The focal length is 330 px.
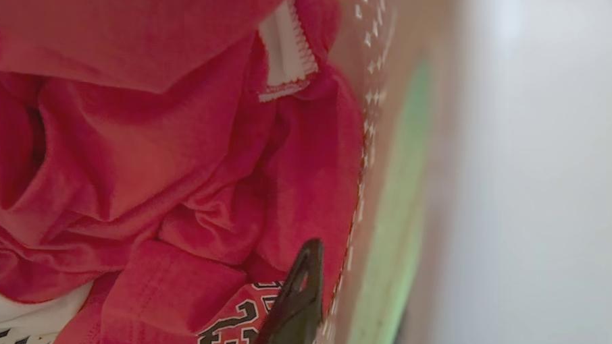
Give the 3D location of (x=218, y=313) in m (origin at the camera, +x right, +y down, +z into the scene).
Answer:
(-0.046, 0.075, 0.174)

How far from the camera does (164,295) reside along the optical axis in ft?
0.546

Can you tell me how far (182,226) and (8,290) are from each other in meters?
0.110

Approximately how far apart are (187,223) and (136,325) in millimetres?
54

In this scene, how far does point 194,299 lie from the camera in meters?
0.169

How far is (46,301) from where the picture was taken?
19.4 cm

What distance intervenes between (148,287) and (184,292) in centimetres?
1.7

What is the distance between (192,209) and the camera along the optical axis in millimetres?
170

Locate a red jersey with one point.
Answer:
(140, 175)

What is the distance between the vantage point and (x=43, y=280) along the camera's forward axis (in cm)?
19.1

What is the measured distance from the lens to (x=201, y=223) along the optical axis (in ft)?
0.555

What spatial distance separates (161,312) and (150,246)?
0.109ft

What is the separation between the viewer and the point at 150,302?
6.47 inches

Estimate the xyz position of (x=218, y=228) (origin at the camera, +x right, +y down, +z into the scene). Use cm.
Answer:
(-4.4, 2.9, 17.0)

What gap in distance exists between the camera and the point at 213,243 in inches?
6.72
